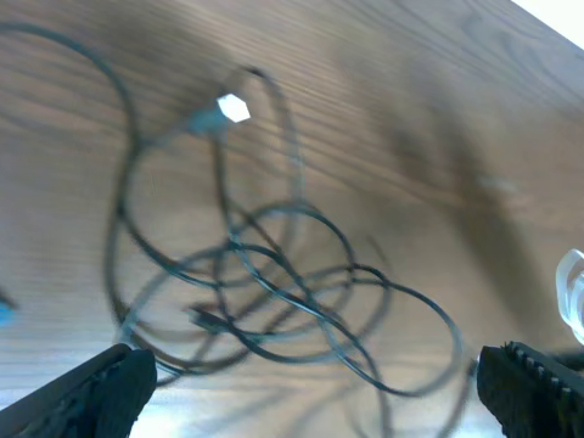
Q1. Say the depth of the spot at (556, 239). No need to be exact.
A1. 59 cm.

Q2. Say the depth of the spot at (331, 231). No need to be exact.
A2. 38 cm.

Q3. Say the depth of the spot at (312, 51). No need to be exact.
A3. 40 cm.

Q4. Say the depth of the spot at (270, 72). No need to be exact.
A4. 37 cm.

Q5. Say the depth of the spot at (48, 258). No need to be exact.
A5. 26 cm.

